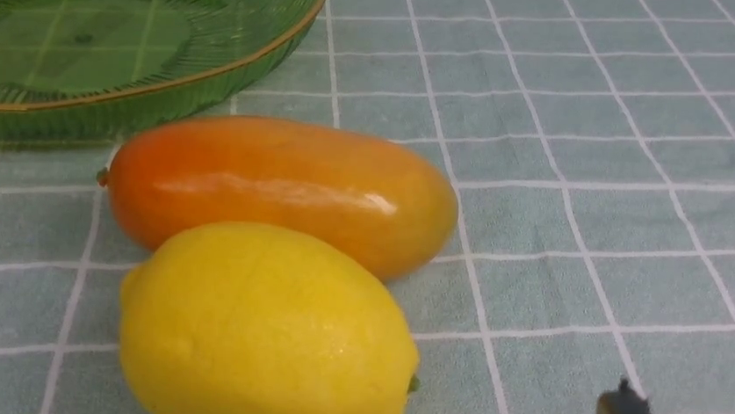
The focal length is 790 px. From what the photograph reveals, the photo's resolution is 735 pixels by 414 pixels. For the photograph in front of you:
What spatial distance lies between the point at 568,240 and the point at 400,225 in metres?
0.09

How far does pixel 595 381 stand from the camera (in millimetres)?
265

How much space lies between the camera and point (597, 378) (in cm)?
26.6

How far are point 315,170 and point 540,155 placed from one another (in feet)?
0.47

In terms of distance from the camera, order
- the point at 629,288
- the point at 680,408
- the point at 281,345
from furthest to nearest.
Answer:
the point at 629,288, the point at 680,408, the point at 281,345

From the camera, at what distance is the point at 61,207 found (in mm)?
325

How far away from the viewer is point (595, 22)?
0.46 metres

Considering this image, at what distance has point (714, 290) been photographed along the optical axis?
0.987 ft

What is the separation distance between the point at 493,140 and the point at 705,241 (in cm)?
10.5

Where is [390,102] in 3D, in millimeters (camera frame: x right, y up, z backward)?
(11, 51, -392)

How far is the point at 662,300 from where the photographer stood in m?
0.30

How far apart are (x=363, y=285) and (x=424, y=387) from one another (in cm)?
5.8

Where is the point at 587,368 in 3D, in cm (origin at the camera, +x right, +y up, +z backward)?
(7.6, -5.6, -26.9)

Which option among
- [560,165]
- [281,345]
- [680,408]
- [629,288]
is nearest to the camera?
[281,345]

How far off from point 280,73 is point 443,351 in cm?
19.0

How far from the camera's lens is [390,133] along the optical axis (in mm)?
373

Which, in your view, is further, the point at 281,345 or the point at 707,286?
the point at 707,286

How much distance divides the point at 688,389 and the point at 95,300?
209 millimetres

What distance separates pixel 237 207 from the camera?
25.3 centimetres

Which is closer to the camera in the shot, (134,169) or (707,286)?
(134,169)

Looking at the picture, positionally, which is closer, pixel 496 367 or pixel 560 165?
pixel 496 367

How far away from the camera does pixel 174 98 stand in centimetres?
34.6

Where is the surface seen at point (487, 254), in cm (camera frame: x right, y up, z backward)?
(4.8, -1.9, -31.2)
